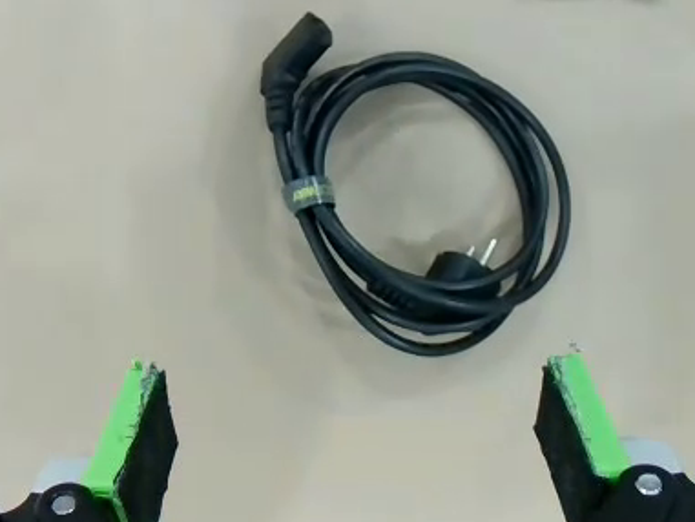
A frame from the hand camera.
Depth estimate for the spot at 542,234, please.
A. 62.2 cm
B. 116.6 cm
C. 218.4 cm
D. 33.2 cm
D

Length of the straight line joining the spot at 679,322 and the spot at 542,234?
A. 5.4 cm
B. 11.5 cm
C. 1.2 cm
D. 2.5 cm
B

Work out how far the spot at 582,459 is from the camera's viewpoint.
A. 65.5 cm
B. 10.9 cm
C. 19.8 cm
D. 36.0 cm
B

